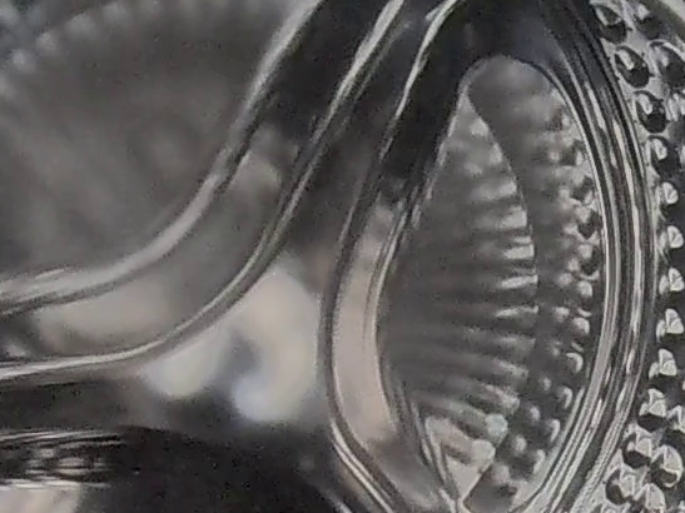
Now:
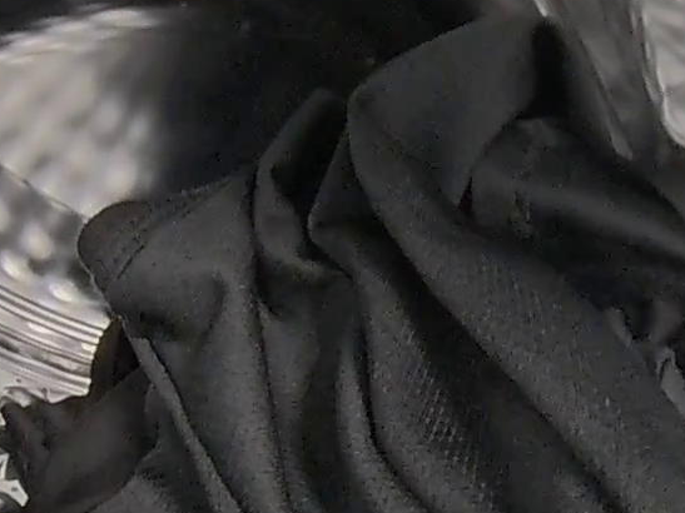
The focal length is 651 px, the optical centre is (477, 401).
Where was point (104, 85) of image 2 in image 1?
[64, 501]
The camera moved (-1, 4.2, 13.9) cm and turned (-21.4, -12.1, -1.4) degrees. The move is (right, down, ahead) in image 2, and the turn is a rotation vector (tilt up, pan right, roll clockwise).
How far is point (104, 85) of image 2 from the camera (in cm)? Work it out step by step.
In image 1: (64, 501)
Lens distortion: too large to triangulate
Depth ≈ 19.8 cm
